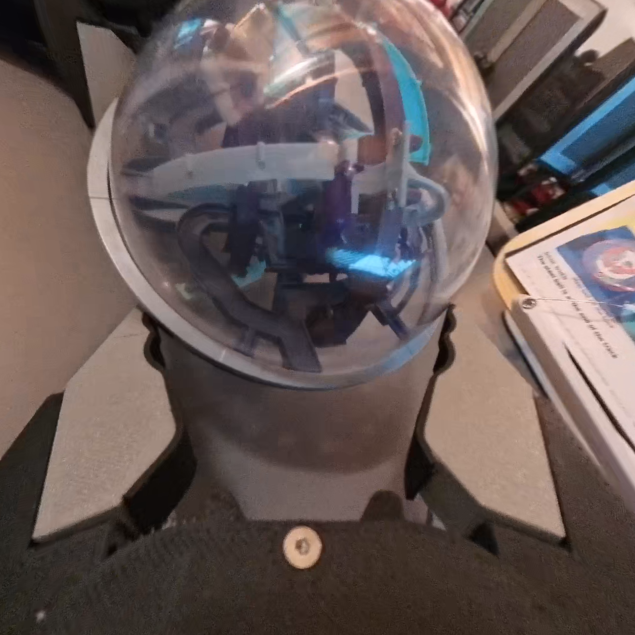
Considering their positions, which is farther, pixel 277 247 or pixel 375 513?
pixel 277 247

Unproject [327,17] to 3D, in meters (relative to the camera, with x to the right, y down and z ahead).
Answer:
(0.002, -0.081, 0.089)

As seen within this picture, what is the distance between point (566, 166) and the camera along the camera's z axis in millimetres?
630

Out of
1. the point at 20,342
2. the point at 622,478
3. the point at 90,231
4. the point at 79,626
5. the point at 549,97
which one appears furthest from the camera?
the point at 549,97

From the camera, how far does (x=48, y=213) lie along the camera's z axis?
166 mm

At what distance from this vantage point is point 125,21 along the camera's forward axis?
15.4 centimetres

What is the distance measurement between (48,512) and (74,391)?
0.033 m

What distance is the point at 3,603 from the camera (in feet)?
0.142

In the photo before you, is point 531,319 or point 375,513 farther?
point 531,319

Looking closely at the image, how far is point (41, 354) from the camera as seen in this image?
5.30 inches

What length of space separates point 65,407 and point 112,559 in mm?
44

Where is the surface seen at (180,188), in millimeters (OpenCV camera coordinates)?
(-38, -35, 88)

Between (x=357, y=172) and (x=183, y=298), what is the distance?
0.062 metres

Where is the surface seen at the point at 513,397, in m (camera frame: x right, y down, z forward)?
(0.050, 0.021, 0.085)

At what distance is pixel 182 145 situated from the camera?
0.283 ft

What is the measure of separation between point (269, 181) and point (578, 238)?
0.376 metres

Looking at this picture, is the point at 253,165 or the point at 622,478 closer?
the point at 253,165

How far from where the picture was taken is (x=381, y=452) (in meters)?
0.210

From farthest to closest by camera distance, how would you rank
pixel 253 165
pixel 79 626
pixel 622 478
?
pixel 622 478
pixel 253 165
pixel 79 626

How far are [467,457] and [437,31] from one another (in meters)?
0.117

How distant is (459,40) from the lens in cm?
10.4

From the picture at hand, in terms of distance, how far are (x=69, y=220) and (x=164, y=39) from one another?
123 mm

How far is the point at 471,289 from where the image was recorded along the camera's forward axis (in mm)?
403
